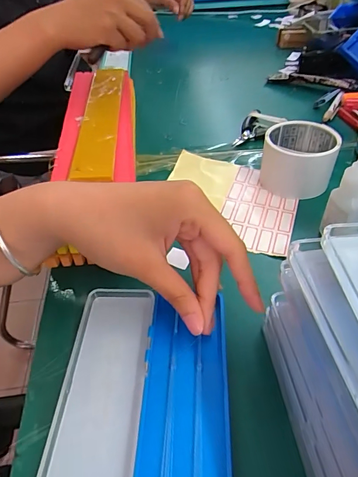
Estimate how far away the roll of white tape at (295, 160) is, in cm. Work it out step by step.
Opposite edges: (261, 159), (336, 159)
True size ≈ 8.2 cm
Size in the image = 336 - 261 = 75 px
Focal length ≈ 370 px
Distance from the camera = focal length · true size / size in the image = 370 · 8.2 / 75 = 40.5 cm
